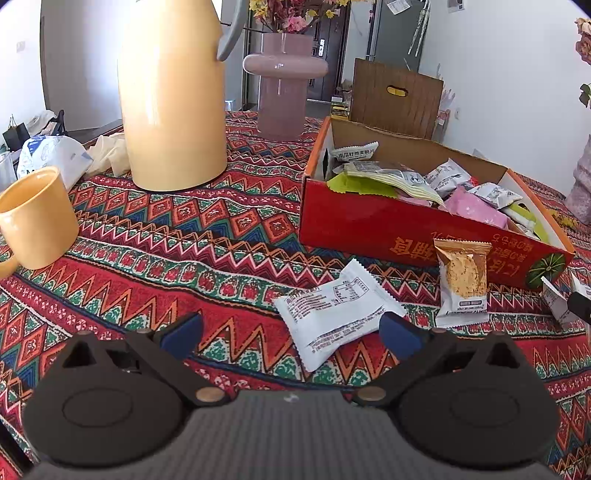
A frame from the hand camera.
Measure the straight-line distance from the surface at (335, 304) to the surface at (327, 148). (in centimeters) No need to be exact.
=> Straight line: 23 centimeters.
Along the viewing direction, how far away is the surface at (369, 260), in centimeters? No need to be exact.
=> Somewhere near 25 centimeters.
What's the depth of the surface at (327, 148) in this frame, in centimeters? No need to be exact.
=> 35 centimeters, roughly.
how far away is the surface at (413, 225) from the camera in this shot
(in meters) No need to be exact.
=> Somewhere near 0.22 meters.
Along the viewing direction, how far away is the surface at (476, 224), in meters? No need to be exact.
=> 0.20 meters from the camera.
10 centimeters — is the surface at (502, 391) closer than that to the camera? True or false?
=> true
